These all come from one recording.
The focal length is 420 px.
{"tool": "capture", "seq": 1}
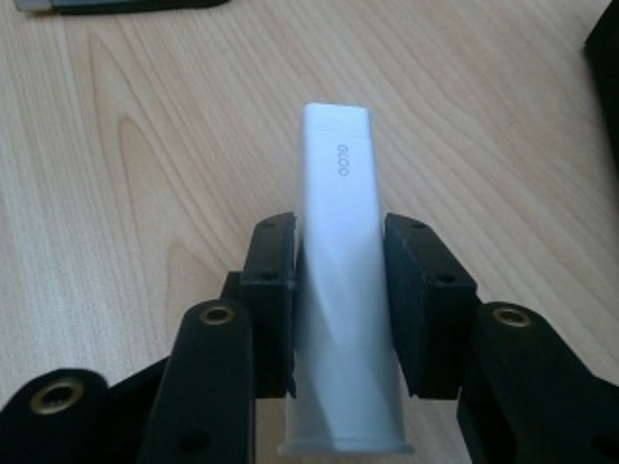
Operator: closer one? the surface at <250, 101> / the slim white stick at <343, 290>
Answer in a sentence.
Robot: Between the slim white stick at <343, 290> and the surface at <250, 101>, the nearer to the camera turns out to be the slim white stick at <343, 290>.
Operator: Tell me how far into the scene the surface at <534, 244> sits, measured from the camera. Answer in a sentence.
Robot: Seen from the camera, the surface at <534, 244> lies at a depth of 15.1 cm.
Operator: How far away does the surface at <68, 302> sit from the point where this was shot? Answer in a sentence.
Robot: By my estimate, the surface at <68, 302> is 12.5 cm from the camera.
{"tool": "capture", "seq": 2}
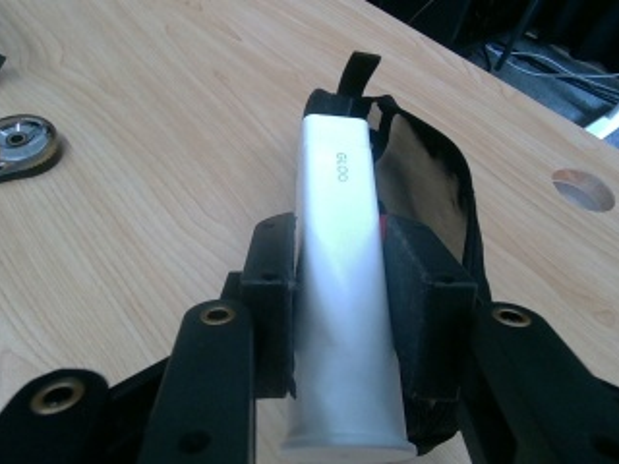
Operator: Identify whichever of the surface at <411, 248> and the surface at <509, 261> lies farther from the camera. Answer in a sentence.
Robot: From the camera's viewpoint, the farther of the surface at <411, 248> and the surface at <509, 261> is the surface at <509, 261>.
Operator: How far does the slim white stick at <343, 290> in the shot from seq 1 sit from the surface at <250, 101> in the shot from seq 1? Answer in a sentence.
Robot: The segment joining the surface at <250, 101> in the shot from seq 1 and the slim white stick at <343, 290> in the shot from seq 1 has a length of 10.4 cm.
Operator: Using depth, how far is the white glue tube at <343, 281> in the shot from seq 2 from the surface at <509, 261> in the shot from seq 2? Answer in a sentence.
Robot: The distance separating the white glue tube at <343, 281> in the shot from seq 2 and the surface at <509, 261> in the shot from seq 2 is roughly 22.3 cm.
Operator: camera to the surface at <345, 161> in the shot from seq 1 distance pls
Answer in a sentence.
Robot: The picture puts the surface at <345, 161> in the shot from seq 1 at a depth of 12.7 cm.
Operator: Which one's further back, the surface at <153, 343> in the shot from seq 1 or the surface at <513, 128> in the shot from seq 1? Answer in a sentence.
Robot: Of the surface at <153, 343> in the shot from seq 1 and the surface at <513, 128> in the shot from seq 1, the more remote from the camera is the surface at <513, 128> in the shot from seq 1.
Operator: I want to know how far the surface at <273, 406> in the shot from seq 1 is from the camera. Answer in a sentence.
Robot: Looking through the camera, the surface at <273, 406> in the shot from seq 1 is about 9.8 cm away.
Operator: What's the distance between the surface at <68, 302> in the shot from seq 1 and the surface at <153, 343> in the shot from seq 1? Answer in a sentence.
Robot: The actual distance between the surface at <68, 302> in the shot from seq 1 and the surface at <153, 343> in the shot from seq 1 is close to 3.0 cm.
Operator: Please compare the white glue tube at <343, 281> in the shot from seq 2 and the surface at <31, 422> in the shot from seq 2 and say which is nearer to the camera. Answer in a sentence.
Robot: Looking at the white glue tube at <343, 281> in the shot from seq 2 and the surface at <31, 422> in the shot from seq 2, the camera sits closer to the surface at <31, 422> in the shot from seq 2.
